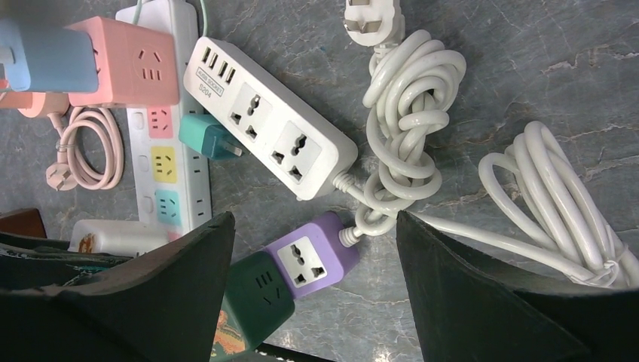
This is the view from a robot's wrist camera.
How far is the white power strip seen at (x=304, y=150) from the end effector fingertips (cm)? 8.8 centimetres
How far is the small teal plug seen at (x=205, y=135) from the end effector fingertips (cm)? 15.3 centimetres
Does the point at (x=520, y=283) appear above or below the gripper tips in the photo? below
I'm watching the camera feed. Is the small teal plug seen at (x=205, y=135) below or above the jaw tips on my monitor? above
